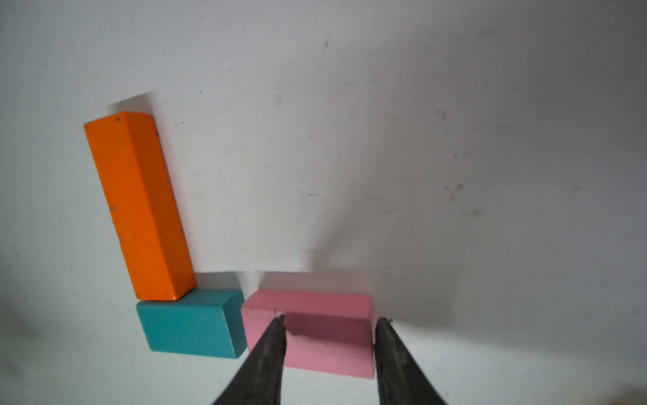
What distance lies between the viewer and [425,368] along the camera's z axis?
0.335ft

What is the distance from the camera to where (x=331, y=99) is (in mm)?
87

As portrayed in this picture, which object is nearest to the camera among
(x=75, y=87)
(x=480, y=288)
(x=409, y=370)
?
(x=409, y=370)

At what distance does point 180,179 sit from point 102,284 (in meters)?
0.096

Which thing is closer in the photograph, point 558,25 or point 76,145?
point 558,25

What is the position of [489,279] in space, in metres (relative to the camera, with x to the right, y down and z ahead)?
(0.064, 0.028, 0.087)

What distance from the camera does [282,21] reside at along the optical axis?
0.085 m

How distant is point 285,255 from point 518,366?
10.5 centimetres

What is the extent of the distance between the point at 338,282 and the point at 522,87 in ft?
0.308

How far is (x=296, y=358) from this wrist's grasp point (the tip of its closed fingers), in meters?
0.018

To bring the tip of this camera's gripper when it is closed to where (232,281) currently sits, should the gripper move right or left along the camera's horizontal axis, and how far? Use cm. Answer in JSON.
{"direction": "left", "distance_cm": 4.7}

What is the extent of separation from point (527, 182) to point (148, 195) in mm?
153

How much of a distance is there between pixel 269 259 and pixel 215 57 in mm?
85

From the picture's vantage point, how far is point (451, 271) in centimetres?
9.0

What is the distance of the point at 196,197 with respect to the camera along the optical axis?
0.112m

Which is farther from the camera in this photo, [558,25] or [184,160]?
[184,160]

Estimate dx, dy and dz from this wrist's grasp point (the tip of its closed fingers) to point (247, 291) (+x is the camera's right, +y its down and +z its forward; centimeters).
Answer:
(-3.9, -0.8, 2.2)

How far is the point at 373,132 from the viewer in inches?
3.38

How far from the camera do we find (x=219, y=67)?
9.4 cm

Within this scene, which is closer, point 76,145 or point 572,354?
point 572,354

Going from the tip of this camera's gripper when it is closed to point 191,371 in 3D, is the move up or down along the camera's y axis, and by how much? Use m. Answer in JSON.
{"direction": "down", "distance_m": 0.047}

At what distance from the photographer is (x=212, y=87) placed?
9.7cm

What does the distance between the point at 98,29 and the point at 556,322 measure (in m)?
0.224

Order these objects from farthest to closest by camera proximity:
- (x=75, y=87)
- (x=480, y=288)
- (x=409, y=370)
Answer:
(x=75, y=87)
(x=480, y=288)
(x=409, y=370)

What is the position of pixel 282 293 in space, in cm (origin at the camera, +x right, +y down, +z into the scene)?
(-1.9, 4.1, 10.8)

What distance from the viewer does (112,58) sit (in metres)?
0.106

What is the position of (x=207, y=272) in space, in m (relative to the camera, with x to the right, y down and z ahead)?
(-0.061, 0.035, 0.121)
